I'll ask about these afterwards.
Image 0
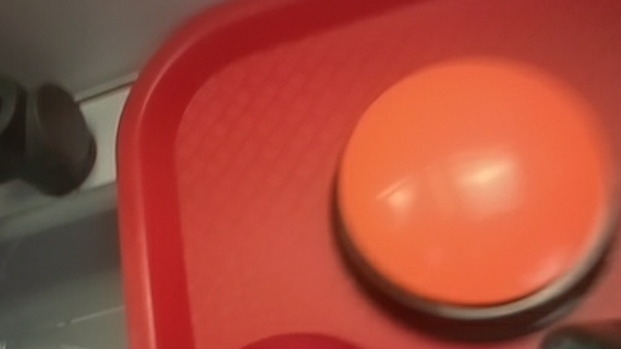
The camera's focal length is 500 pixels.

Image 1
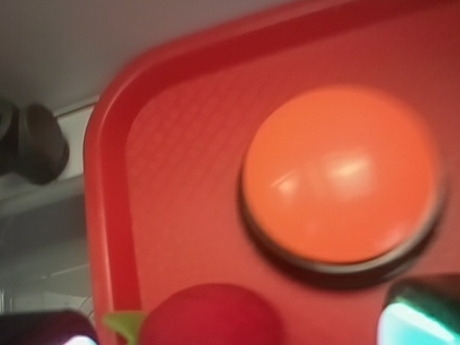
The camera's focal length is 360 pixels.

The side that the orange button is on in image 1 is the right.
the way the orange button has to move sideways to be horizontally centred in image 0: left.
